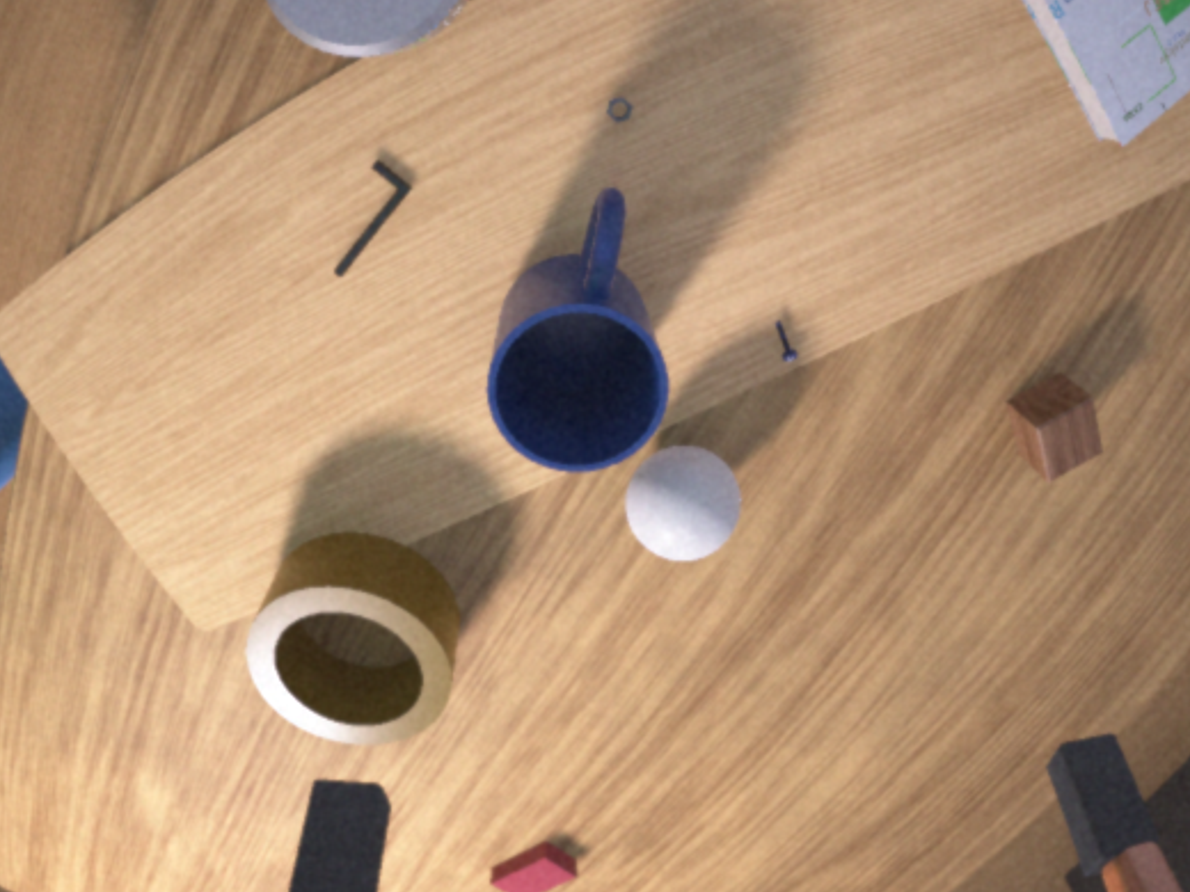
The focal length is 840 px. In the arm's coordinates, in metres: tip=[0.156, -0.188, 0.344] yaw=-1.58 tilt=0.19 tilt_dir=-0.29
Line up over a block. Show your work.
Block: at (1056, 426)
Where the gripper would land: (611, 279)
Error right in the image ≈ 0.214 m
Error up in the image ≈ -0.069 m
Image right, in the arm's axes = (cos(yaw), sin(yaw)) = (cos(-1.58), sin(-1.58)) = (-0.009, -1.000)
Image up, in the arm's axes = (-sin(yaw), cos(yaw)) = (1.000, -0.009)
Move = error right × image right + error up × image up = 0.214 × (-0.009, -1.000) + (-0.069) × (1.000, -0.009) = (-0.071, -0.213) m
New position = tip + move = (0.156, -0.188) + (-0.071, -0.213) = (0.085, -0.401) m
Distance to move = √((-0.071)² + (-0.213)²) = 0.225 m
Lined up to begin with (within 0.02 m)? 0.225 ≥ 0.02, so no
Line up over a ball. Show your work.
Ball: at (683, 502)
Where the gripper would land: (611, 279)
Error right in the image ≈ 0.025 m
Error up in the image ≈ -0.086 m
Image right, in the arm's axes = (cos(yaw), sin(yaw)) = (cos(-1.58), sin(-1.58)) = (-0.009, -1.000)
Image up, in the arm's axes = (-sin(yaw), cos(yaw)) = (1.000, -0.009)
Move = error right × image right + error up × image up = 0.025 × (-0.009, -1.000) + (-0.086) × (1.000, -0.009) = (-0.086, -0.024) m
New position = tip + move = (0.156, -0.188) + (-0.086, -0.024) = (0.070, -0.212) m
Distance to move = √((-0.086)² + (-0.024)²) = 0.089 m
Lined up to begin with (within 0.02 m)? 0.089 ≥ 0.02, so no
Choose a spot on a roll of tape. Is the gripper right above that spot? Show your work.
Roll of tape: at (342, 685)
Where the gripper would land: (611, 279)
Error right in the image ≈ -0.152 m
Error up in the image ≈ -0.209 m
Image right, in the arm's axes = (cos(yaw), sin(yaw)) = (cos(-1.58), sin(-1.58)) = (-0.009, -1.000)
Image up, in the arm's axes = (-sin(yaw), cos(yaw)) = (1.000, -0.009)
Move = error right × image right + error up × image up = -0.152 × (-0.009, -1.000) + (-0.209) × (1.000, -0.009) = (-0.208, 0.154) m
New position = tip + move = (0.156, -0.188) + (-0.208, 0.154) = (-0.052, -0.034) m
Distance to move = √((-0.208)² + 0.154²) = 0.259 m
Lined up (within 0.02 m)? 0.259 ≥ 0.02, so no
